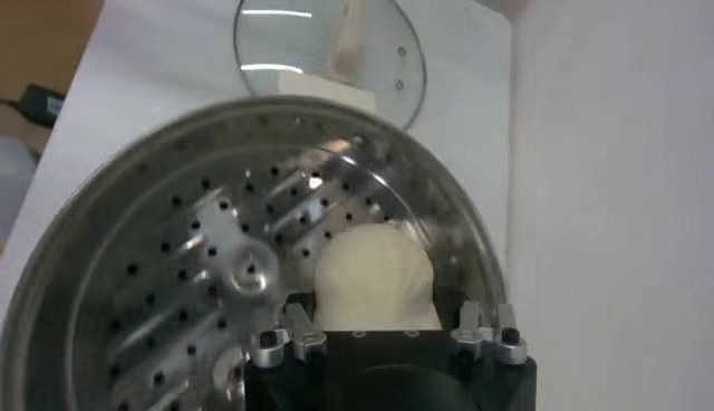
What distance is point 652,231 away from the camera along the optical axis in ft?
1.334

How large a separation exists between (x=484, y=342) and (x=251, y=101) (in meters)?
0.187

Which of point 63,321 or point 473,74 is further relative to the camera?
point 473,74

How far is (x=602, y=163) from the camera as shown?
1.586 ft

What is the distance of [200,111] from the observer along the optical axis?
213mm

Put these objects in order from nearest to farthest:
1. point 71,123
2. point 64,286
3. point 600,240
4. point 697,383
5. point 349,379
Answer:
point 349,379 < point 64,286 < point 697,383 < point 71,123 < point 600,240

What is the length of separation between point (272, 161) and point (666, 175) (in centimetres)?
42.7

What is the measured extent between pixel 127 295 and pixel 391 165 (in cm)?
20.8

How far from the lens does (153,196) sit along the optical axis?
25.9 cm

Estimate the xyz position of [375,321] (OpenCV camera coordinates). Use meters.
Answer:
(0.008, 0.063, 0.211)

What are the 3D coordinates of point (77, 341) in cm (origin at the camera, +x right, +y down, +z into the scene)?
(-17.2, 7.9, 22.2)

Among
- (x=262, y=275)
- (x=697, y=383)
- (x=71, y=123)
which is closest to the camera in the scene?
(x=262, y=275)

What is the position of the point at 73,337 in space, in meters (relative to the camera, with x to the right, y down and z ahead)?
(-0.172, 0.076, 0.220)

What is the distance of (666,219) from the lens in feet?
1.303

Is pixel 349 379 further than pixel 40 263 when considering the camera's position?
No

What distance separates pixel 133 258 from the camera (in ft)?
0.815

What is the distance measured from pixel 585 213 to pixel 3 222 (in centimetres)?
108.0

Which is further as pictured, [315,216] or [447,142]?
[447,142]

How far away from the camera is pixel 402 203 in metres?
0.323

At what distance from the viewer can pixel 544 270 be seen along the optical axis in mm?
516

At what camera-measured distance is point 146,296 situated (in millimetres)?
247

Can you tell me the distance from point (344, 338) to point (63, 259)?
15.4 cm

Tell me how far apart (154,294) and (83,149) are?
23.7 cm
